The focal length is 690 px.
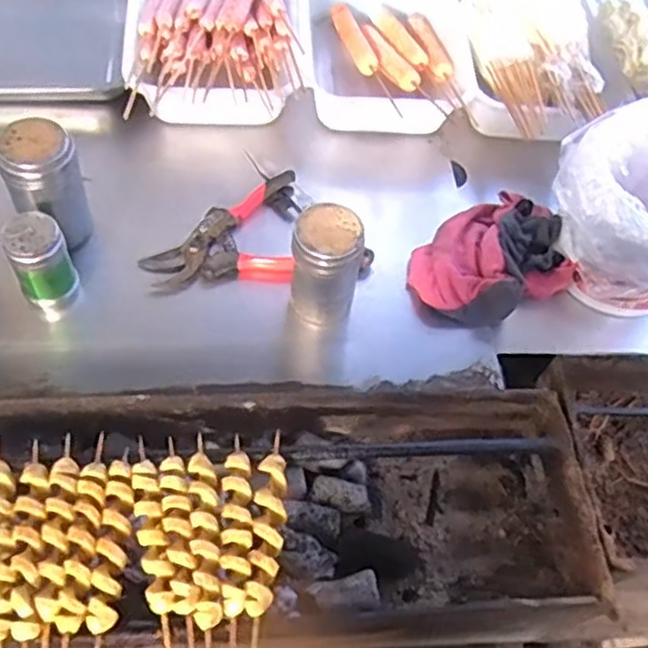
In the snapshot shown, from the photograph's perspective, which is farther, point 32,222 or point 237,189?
point 237,189

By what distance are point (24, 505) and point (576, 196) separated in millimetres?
553

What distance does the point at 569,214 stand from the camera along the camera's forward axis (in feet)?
2.183

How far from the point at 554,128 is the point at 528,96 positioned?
48mm

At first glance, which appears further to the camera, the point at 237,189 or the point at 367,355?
the point at 237,189

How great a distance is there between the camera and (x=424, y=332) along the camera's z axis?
70.4cm

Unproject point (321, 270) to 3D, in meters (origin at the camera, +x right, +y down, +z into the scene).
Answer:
(-0.002, -0.047, 0.615)

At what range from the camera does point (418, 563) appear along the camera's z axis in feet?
2.063

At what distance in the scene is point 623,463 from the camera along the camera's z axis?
0.691m

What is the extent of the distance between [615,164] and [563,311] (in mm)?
161

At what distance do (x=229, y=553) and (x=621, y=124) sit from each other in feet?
1.779

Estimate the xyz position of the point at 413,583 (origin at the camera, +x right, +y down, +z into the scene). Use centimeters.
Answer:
(8.0, 23.3, 62.1)

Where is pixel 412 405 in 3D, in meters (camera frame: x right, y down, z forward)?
(0.081, 0.075, 0.634)

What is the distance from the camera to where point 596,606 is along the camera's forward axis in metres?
0.548

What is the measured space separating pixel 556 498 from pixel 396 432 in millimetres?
159

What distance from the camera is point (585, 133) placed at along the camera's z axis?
673 mm

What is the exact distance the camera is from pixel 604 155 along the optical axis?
0.653 m

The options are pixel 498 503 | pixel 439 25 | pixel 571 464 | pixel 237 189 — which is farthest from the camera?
pixel 439 25

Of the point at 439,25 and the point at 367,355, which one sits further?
the point at 439,25

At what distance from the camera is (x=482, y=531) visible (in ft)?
2.127

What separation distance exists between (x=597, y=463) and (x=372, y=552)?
244 millimetres

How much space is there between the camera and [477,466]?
0.684m

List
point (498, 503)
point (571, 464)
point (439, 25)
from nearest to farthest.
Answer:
point (571, 464) → point (498, 503) → point (439, 25)
